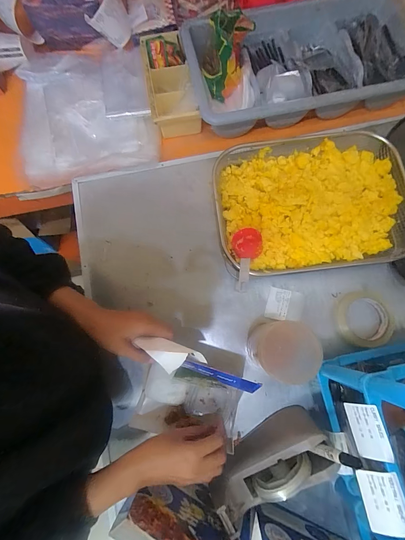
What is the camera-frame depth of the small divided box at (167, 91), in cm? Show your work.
Edges: (155, 34), (182, 136)
Actual size across the view ≈ 24.2 cm
Apparent size = √((182 - 155)² + (136 - 34)²) = 106 px
Focal length ≈ 260 px
Distance from the camera = focal length × actual size / apparent size = 260 × 24.2 / 106 = 59.4 cm
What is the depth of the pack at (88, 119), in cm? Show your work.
Edges: (20, 134), (159, 134)
Actual size across the view ≈ 31.7 cm
Apparent size = 159 - 20 = 139 px
Distance from the camera = focal length × actual size / apparent size = 260 × 31.7 / 139 = 59.3 cm
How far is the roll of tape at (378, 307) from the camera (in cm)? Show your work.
Edges: (335, 320), (393, 320)
Actual size across the view ≈ 10.9 cm
Apparent size = 393 - 335 = 58 px
Distance from the camera = focal length × actual size / apparent size = 260 × 10.9 / 58 = 48.9 cm
